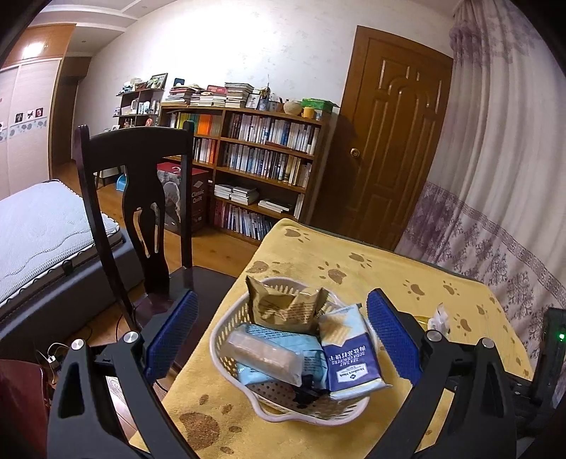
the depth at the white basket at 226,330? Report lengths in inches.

Approximately 7.5 inches

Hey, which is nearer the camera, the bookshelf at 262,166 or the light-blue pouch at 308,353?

The light-blue pouch

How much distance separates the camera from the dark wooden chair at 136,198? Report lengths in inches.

Approximately 20.0 inches

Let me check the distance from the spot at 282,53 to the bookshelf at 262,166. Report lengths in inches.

Approximately 42.0 inches

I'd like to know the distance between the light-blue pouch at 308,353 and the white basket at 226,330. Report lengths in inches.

Approximately 3.2 inches

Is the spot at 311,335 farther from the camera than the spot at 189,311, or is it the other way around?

The spot at 311,335

